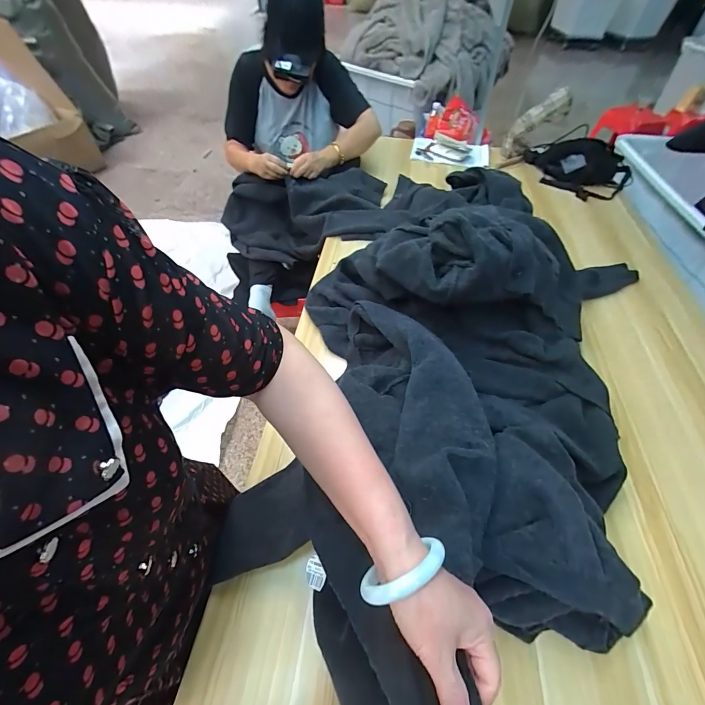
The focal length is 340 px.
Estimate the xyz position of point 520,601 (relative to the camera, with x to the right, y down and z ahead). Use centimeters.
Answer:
(19.9, 29.5, 40.2)

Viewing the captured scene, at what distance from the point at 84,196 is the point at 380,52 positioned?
6.895 feet

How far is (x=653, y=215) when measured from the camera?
1.17 metres

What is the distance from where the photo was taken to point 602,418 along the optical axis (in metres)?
0.61

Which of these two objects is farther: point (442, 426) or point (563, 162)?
point (563, 162)

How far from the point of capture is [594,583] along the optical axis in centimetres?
38.6

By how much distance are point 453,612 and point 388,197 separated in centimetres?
116.3

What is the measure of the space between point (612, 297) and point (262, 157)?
1050 millimetres

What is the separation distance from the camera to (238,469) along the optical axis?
1.27 m

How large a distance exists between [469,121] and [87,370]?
1.84 metres

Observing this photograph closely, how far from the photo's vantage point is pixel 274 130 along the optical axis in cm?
117.5

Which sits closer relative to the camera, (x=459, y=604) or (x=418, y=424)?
(x=459, y=604)

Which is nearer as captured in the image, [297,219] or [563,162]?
[297,219]

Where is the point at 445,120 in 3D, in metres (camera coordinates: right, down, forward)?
(0.408, -1.020, 1.490)

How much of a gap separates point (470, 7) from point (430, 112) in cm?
59.6

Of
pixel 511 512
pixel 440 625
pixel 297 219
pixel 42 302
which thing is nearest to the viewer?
pixel 42 302

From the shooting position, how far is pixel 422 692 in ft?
0.81

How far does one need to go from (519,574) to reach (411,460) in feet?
0.56

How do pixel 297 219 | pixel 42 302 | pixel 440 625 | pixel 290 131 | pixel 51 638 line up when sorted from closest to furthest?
pixel 42 302 → pixel 51 638 → pixel 440 625 → pixel 297 219 → pixel 290 131

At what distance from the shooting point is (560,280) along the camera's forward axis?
2.384ft

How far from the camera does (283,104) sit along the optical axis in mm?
1125

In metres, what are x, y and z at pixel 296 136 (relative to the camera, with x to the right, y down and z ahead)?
(-0.198, -0.763, 1.198)

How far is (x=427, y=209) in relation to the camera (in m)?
0.95
